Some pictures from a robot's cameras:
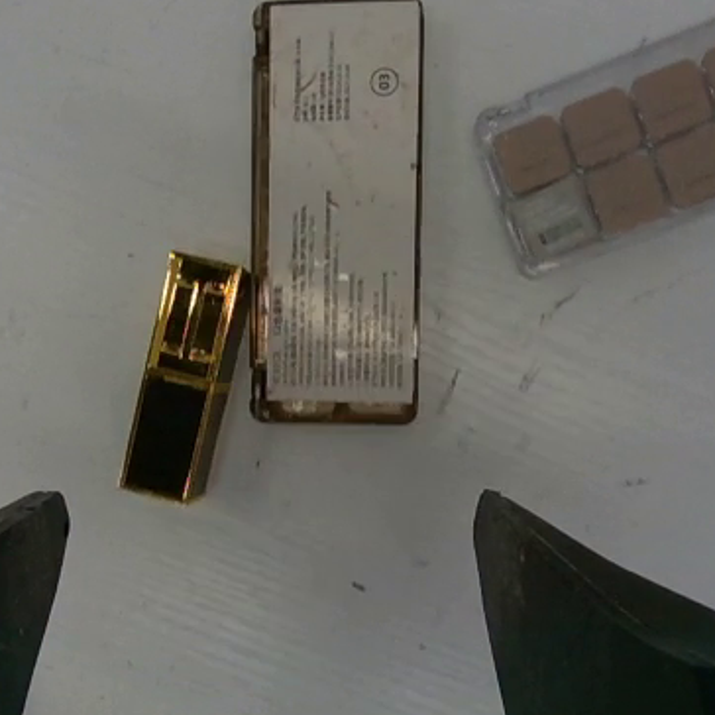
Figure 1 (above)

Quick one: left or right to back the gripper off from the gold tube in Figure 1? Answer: right
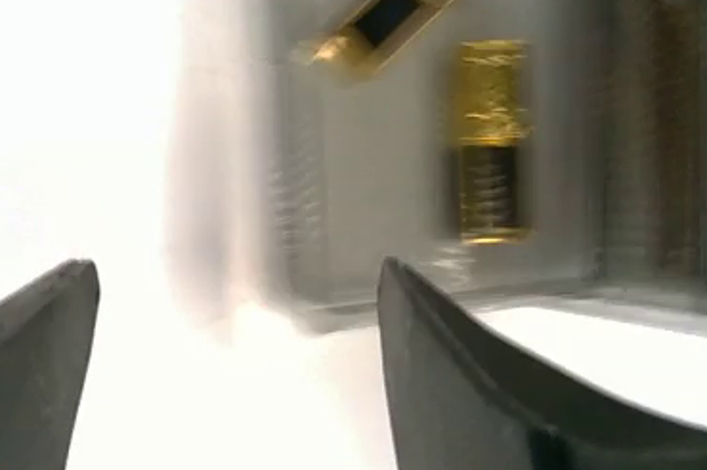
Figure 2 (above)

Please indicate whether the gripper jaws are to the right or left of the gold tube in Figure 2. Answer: left
